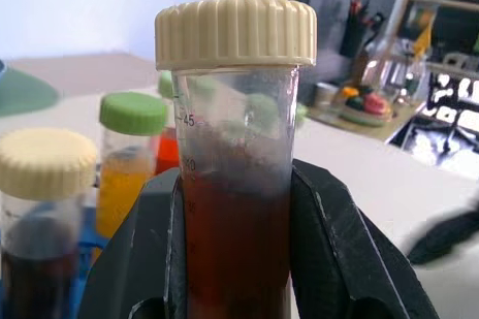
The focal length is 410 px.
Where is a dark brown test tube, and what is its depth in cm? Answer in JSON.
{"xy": [236, 283], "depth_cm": 8.3}
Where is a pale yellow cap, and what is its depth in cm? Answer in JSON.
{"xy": [235, 31], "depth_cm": 7.2}
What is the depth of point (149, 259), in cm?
6.3
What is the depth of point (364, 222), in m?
0.070
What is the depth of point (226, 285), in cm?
8.4
